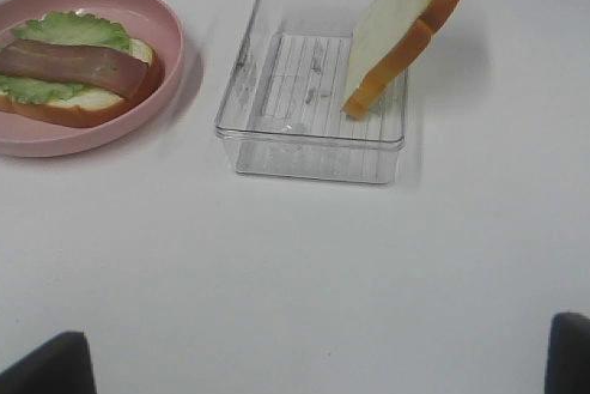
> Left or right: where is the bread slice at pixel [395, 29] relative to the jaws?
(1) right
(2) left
(1) right
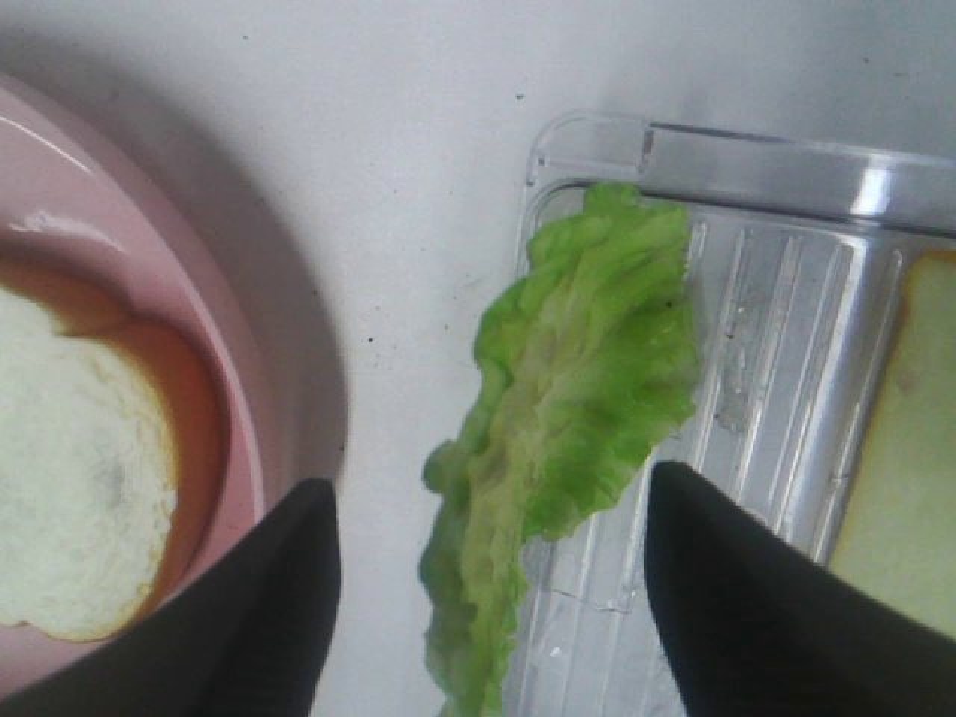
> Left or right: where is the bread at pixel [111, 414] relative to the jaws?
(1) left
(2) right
(1) left
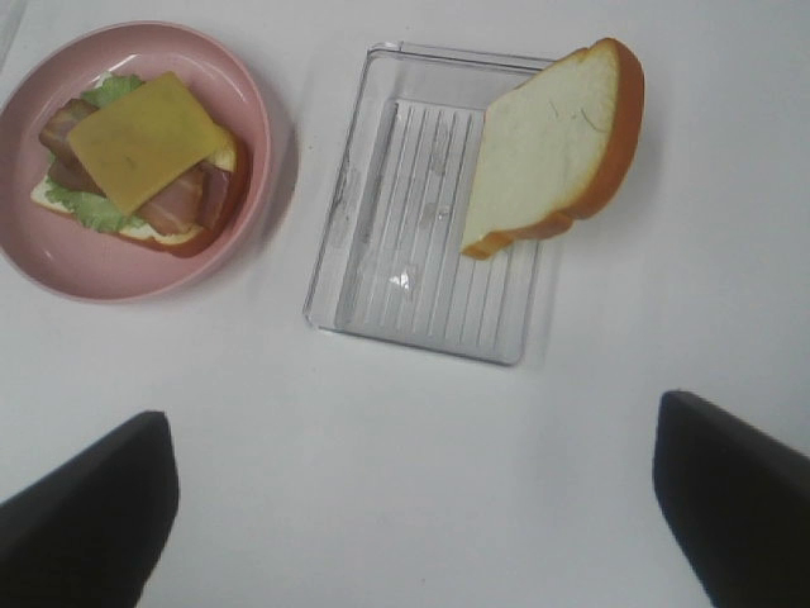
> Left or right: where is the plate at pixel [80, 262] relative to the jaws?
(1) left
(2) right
(1) left
